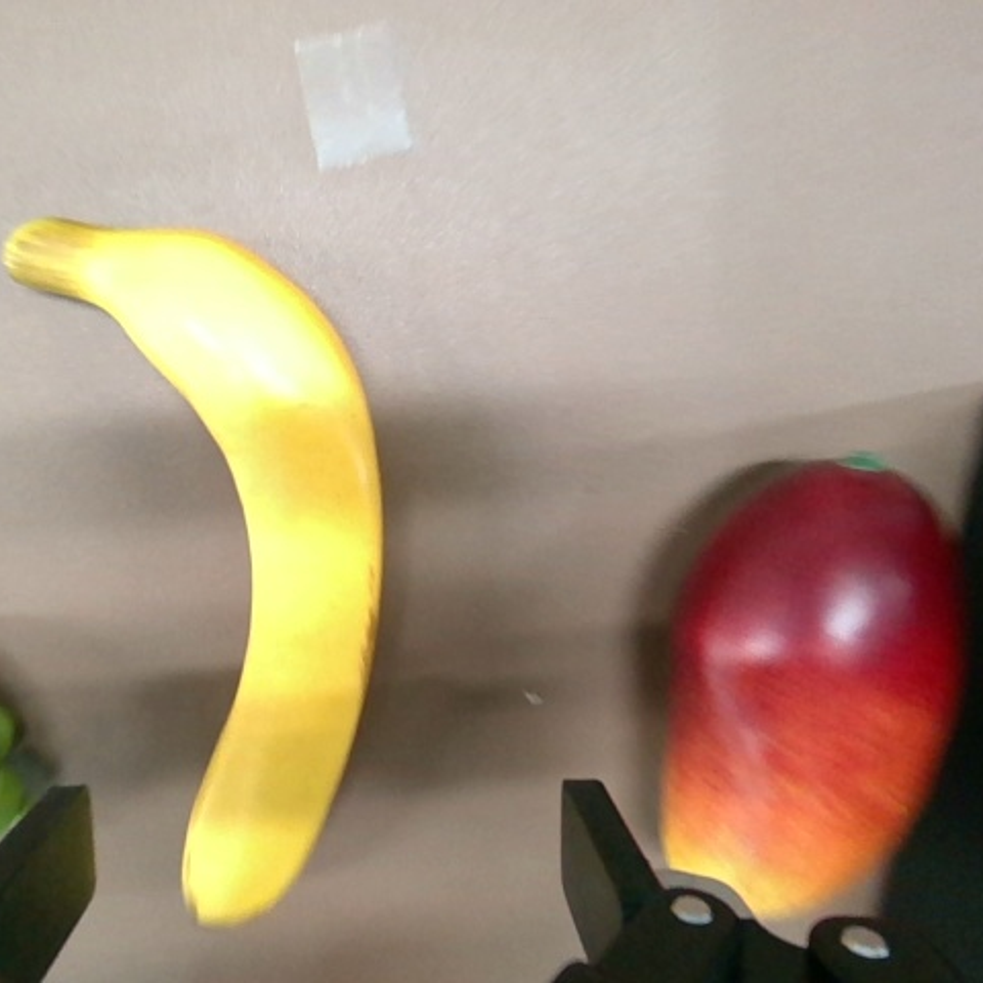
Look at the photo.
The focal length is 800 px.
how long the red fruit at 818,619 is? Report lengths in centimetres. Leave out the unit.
11.2

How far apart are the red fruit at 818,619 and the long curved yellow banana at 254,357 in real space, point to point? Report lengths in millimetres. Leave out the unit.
137

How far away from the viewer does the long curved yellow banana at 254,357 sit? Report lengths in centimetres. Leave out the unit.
17.9

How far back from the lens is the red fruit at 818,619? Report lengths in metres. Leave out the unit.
0.172

